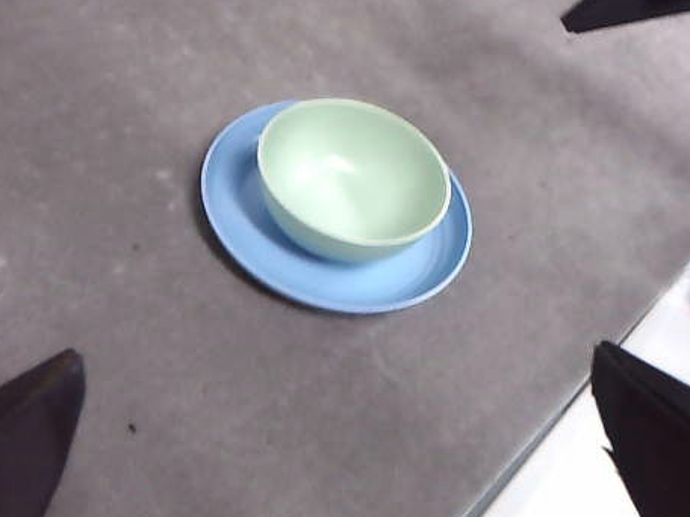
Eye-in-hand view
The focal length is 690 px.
[INFO] hand lateral shift for the green bowl near (354, 180) (cm; positive means right): 0.9
[INFO] gripper lateral delta to the blue plate near (406, 278) (cm; use signs: + is right): 4.4
[INFO] the blue plate near (406, 278) depth along approach from fingertips (cm): 32.3
[INFO] the green bowl near (354, 180) along-axis offset from the jaw tips (cm): 39.6
